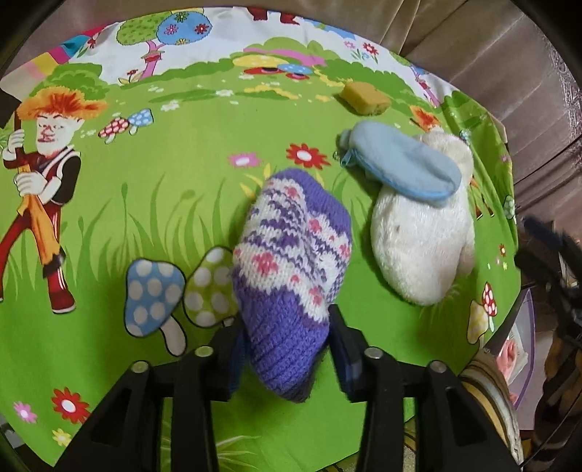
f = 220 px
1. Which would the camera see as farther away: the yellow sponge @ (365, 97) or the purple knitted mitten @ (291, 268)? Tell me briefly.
the yellow sponge
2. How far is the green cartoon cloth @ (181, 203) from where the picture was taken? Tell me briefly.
0.147 metres.
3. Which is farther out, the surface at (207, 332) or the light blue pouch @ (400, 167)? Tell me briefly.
The light blue pouch @ (400, 167) sits farther back.
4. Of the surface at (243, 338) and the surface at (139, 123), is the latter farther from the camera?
yes
